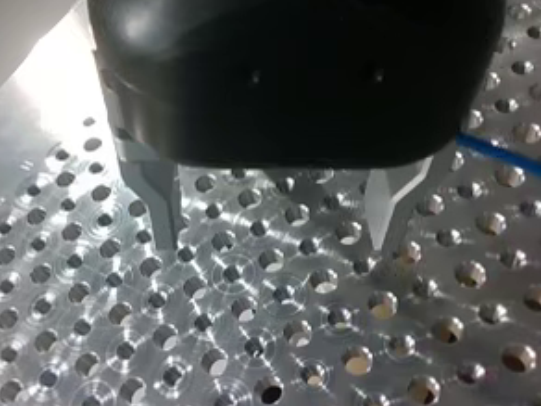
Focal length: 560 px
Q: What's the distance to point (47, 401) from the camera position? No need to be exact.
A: about 0.18 meters
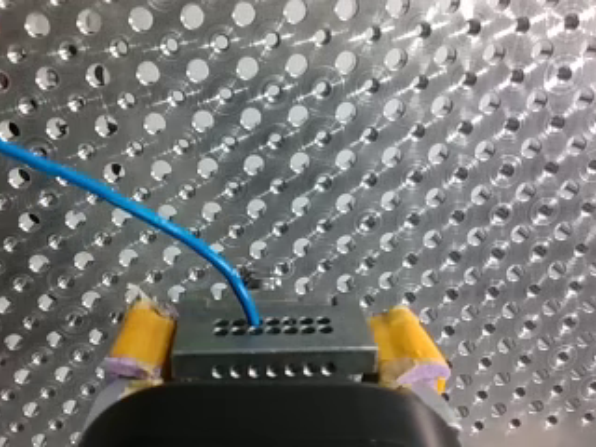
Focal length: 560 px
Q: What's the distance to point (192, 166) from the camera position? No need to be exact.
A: about 0.24 meters
